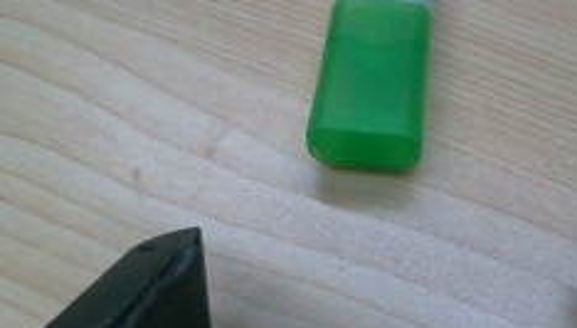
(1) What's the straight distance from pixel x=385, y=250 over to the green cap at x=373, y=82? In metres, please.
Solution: 0.036 m
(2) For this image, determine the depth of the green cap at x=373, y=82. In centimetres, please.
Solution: 11.5 cm
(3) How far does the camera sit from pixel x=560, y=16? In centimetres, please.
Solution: 14.2 cm
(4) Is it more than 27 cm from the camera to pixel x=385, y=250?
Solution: no
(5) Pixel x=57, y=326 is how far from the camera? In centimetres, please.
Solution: 6.3 cm
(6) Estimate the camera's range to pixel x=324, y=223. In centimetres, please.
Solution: 11.5 cm
